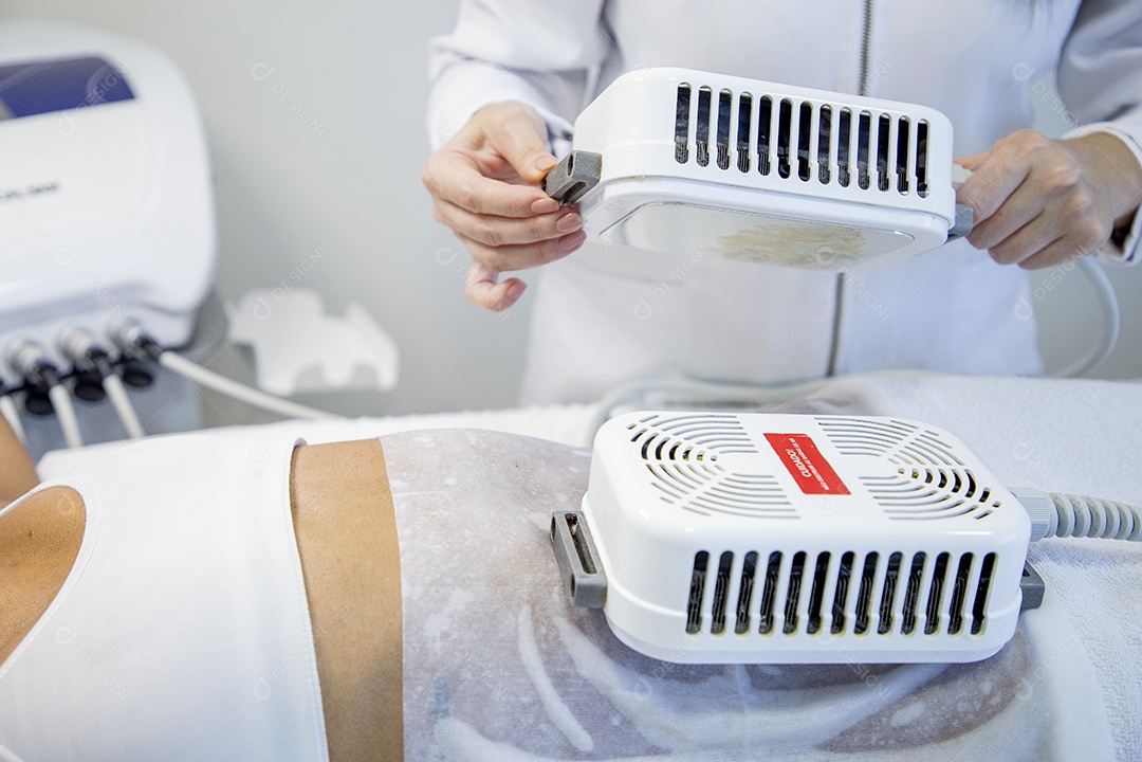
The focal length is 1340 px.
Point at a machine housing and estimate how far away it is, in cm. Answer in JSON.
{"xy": [795, 542], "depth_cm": 62.0}
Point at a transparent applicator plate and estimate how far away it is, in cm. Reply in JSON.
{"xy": [753, 236], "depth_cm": 74.9}
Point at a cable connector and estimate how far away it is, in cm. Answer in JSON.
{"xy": [86, 363], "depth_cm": 105.0}
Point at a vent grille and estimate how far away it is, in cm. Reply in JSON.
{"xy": [839, 594], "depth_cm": 64.6}
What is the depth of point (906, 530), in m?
0.628
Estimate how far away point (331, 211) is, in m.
1.375
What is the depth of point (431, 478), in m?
0.713
